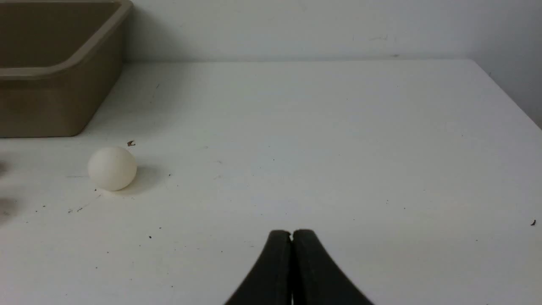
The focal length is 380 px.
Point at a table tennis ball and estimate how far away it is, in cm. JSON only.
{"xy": [111, 162], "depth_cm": 33.7}
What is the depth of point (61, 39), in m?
0.528
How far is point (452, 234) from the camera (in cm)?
31.7
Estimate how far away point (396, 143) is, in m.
0.417
